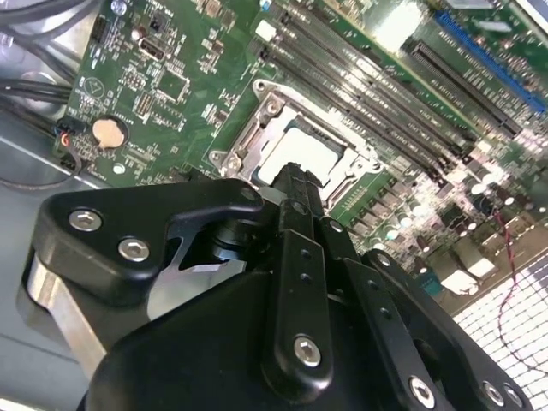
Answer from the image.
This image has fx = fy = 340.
Seen from the camera, the surface at (517, 216) lies at a depth of 0.234 m.
Seen from the camera, the surface at (254, 118) lies at a depth of 0.211 m.
Seen from the camera, the surface at (473, 313) lies at a depth of 0.253 m.
Seen from the camera, the surface at (45, 195) lies at a depth of 0.207 m.
Seen from the camera, the surface at (539, 331) lies at a depth of 0.309 m.
Seen from the camera, the surface at (32, 46) lies at a depth of 0.209 m.
The depth of the surface at (348, 373) is 0.069 m.
As the crow flies, the surface at (539, 331) to the surface at (254, 118) is 0.323 m.
